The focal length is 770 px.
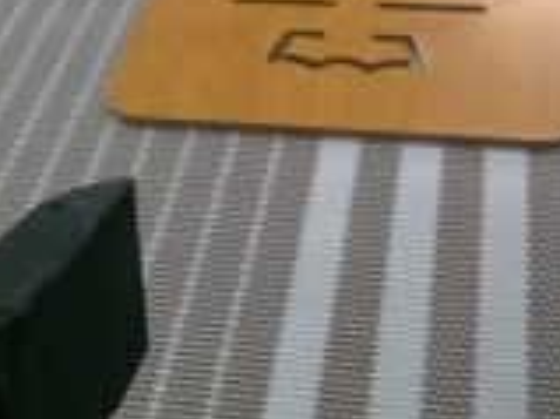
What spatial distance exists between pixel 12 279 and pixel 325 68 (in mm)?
165

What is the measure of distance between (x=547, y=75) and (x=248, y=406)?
0.122 m

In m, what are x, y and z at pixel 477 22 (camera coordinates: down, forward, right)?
(-0.057, 0.227, 0.061)

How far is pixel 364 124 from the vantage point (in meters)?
0.210

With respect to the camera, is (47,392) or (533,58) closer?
(47,392)

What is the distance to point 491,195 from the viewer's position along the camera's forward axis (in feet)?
0.636

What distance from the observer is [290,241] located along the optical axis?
19.6 cm

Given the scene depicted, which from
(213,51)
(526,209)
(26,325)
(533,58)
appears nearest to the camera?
(26,325)

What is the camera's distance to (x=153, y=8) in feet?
0.833

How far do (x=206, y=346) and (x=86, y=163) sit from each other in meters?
0.071

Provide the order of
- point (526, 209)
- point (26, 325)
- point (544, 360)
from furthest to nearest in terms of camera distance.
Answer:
point (526, 209), point (544, 360), point (26, 325)

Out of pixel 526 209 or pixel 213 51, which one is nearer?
pixel 526 209

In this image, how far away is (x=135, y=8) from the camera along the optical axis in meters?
0.262

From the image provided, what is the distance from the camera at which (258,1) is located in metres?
0.248

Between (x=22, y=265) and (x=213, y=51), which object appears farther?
(x=213, y=51)

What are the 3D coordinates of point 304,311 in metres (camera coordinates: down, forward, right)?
(0.024, 0.184, 0.006)

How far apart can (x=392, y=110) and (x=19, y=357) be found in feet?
0.520

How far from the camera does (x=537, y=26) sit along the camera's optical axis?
222 millimetres

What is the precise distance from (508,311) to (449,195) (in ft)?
0.119

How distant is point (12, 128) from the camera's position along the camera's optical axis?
0.776 ft

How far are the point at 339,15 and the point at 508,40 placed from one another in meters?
0.053

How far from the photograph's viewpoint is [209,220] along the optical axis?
8.04 inches

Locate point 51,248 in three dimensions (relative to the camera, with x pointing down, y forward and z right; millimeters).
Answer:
(4, 78, -22)
